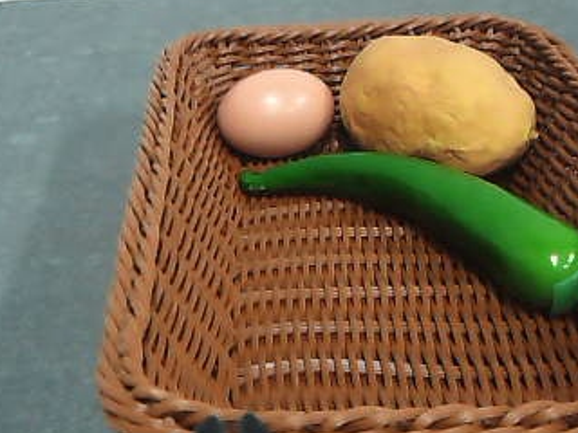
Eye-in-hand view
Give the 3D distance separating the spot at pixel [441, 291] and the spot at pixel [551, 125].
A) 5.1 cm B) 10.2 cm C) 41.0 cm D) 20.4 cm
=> B
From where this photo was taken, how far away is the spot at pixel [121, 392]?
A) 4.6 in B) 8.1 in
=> B
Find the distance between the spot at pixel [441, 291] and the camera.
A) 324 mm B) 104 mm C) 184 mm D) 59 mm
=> A
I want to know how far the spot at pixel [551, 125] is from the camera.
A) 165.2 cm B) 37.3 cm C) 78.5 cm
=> B
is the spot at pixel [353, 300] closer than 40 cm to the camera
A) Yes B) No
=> A
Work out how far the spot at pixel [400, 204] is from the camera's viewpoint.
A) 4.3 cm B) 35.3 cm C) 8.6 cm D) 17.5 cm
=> B
